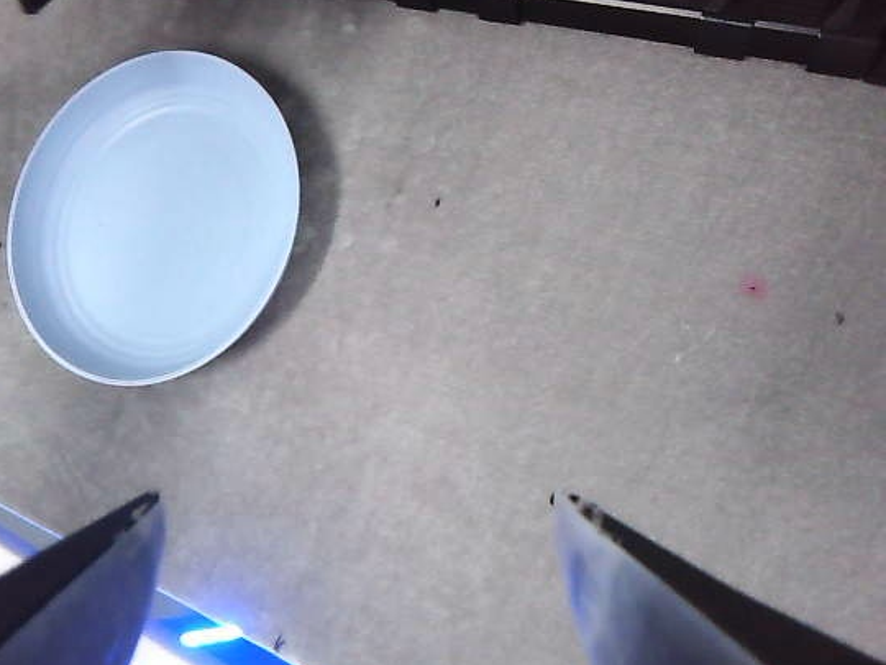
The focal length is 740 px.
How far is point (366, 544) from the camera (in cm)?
38.4
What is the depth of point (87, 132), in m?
0.463
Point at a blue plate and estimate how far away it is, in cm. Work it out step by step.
Location: (155, 215)
Edge pixels: (64, 368), (242, 71)
Span in pixels = √((242 − 64)² + (368 − 71)²) = 346 px
Actual span ≈ 19.9 cm
Depth = focal length × actual span ÷ span in pixels = 740 × 19.9 ÷ 346 = 42.6 cm
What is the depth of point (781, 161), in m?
0.342
